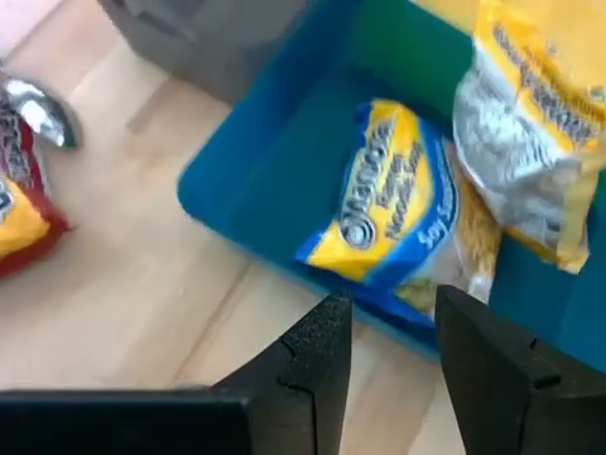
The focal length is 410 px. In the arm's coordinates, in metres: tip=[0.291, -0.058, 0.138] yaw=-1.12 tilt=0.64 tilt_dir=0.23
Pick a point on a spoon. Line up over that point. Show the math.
Spoon: at (38, 113)
Going straight down, the gripper lands at: (336, 328)
Gap right in the picture ≈ -0.190 m
Gap up in the picture ≈ 0.129 m
Picture right, in the arm's axes = (cos(yaw), sin(yaw)) = (cos(-1.12), sin(-1.12)) = (0.436, -0.900)
Picture up, in the arm's axes = (-sin(yaw), cos(yaw)) = (0.900, 0.436)
Move = gap right × picture right + gap up × picture up = -0.190 × (0.436, -0.900) + 0.129 × (0.900, 0.436) = (0.033, 0.227) m
New position = tip + move = (0.291, -0.058) + (0.033, 0.227) = (0.324, 0.169) m
Distance to move = √(0.033² + 0.227²) = 0.229 m
Lined up before moving (within 0.02 m)? 0.229 ≥ 0.02, so no
